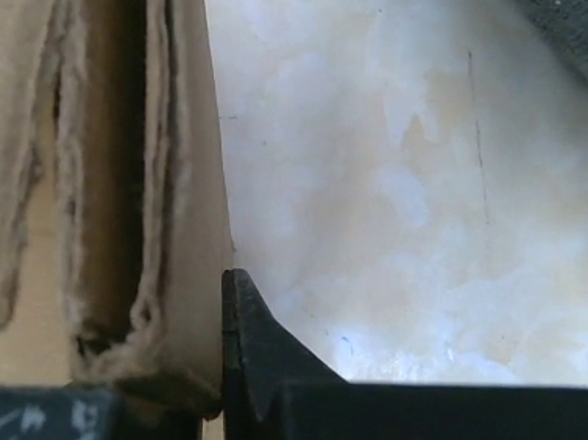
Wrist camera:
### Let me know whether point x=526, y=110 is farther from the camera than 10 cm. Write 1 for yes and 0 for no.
1

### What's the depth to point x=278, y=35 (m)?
0.234

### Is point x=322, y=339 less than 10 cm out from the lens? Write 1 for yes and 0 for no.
0

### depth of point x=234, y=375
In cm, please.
8.8

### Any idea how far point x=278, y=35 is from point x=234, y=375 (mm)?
173

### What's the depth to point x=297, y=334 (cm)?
21.7

